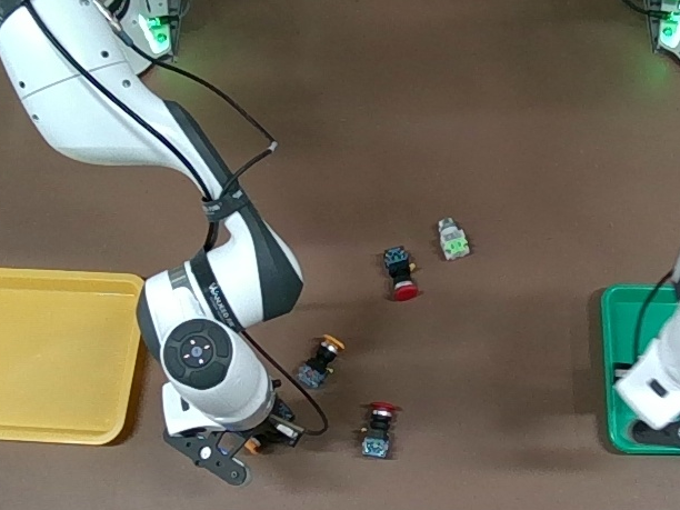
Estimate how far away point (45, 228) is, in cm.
118.5
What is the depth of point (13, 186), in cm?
121.3
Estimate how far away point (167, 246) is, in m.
1.170
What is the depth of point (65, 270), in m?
1.138
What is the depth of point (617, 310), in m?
1.105
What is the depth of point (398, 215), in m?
1.180
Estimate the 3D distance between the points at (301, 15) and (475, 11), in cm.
31.5
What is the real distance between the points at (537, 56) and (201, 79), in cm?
59.8
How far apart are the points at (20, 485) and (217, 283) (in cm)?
52.7
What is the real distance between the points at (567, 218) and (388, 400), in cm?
41.6
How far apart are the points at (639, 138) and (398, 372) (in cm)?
56.9
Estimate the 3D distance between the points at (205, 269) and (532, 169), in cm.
62.8
